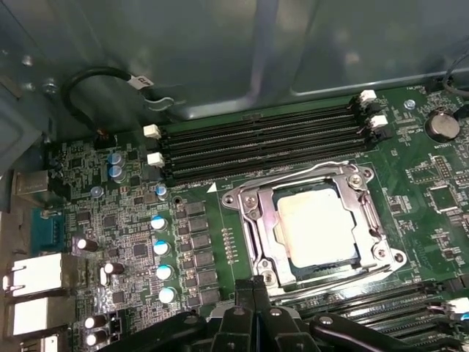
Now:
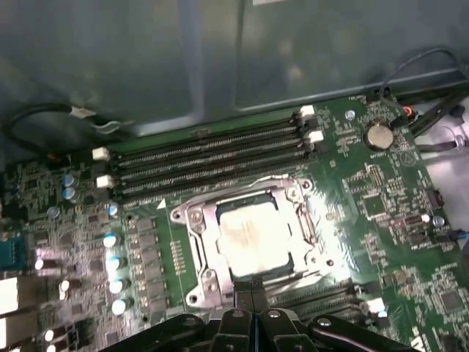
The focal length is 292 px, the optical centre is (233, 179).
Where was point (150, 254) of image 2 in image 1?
[200, 239]
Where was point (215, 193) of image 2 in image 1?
[270, 178]
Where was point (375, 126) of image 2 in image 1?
[439, 115]
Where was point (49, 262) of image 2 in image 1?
[91, 243]
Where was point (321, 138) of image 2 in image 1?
[385, 122]
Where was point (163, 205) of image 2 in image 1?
[214, 189]
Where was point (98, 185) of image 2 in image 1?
[149, 162]
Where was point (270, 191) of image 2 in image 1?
[330, 178]
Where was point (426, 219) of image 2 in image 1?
out of view
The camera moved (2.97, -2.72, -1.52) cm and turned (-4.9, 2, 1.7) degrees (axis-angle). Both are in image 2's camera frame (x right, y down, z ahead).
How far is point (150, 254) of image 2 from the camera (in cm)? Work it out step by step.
Match in image 1: (200, 239)
Lens distortion: small
With the camera's turn undone = (200, 239) rotated by (4.9, -2, -1.7) degrees = (192, 215)
Disparity in x = 192 - 150 = 42 px
Pixels from centre = 192 - 233 = -41 px
Depth = (focal length * move right - pixels from centre * move ahead) / disparity = (292 * 2.97 - (-41) * (-1.52)) / 42 = (867.24 - 62.32) / 42 = 804.92 / 42 = 19.2 cm
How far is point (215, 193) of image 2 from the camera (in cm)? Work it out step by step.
Match in image 1: (270, 178)
Lens distortion: small
With the camera's turn undone = (270, 178) rotated by (4.9, -2, -1.7) degrees = (259, 152)
Disparity in x = 259 - 215 = 44 px
Pixels from centre = 259 - 233 = 26 px
Depth = (focal length * move right - pixels from centre * move ahead) / disparity = (292 * 2.97 - 26 * (-1.52)) / 44 = (867.24 - (-39.52)) / 44 = 906.76 / 44 = 20.6 cm
